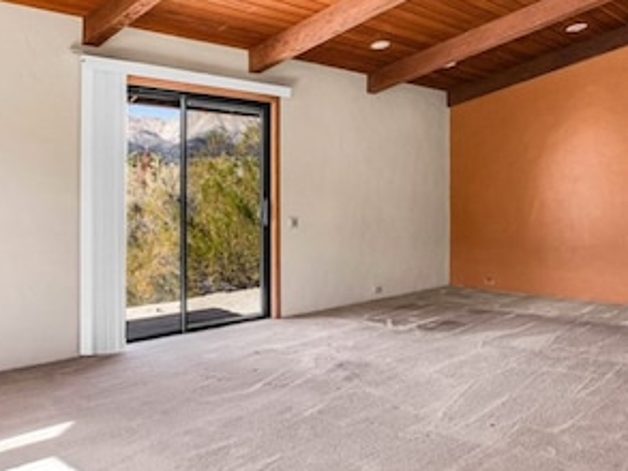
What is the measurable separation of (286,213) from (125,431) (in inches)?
130

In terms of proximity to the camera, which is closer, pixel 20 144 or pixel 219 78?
pixel 20 144

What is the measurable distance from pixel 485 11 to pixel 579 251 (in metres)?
3.21

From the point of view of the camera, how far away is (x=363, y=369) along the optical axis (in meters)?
4.44

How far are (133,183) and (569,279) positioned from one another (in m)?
5.13

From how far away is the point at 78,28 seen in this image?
15.7ft

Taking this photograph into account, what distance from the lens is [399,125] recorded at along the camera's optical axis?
297 inches

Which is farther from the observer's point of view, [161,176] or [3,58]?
[161,176]

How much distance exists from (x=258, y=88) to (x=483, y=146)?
349cm

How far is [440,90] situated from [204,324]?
15.1 feet

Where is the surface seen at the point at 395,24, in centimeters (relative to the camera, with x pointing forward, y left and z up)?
(562, -80, 206)

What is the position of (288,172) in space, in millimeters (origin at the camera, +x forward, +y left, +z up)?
(6299, 257, 690)

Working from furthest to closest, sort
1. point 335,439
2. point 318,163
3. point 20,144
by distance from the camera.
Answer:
point 318,163
point 20,144
point 335,439

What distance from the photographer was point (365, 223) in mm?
7165

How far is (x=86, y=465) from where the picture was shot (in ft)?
9.72

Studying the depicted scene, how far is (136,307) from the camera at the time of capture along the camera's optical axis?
5.86 m

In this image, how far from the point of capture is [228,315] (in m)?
6.15

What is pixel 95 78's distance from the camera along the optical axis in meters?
4.81

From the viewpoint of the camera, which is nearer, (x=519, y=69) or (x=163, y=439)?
(x=163, y=439)

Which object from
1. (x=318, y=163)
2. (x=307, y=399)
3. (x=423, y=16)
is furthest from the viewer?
(x=318, y=163)

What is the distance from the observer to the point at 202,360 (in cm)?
472

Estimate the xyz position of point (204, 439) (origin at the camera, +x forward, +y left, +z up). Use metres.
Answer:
(3.22, 0.56, -1.05)

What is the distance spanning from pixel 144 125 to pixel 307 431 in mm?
3313
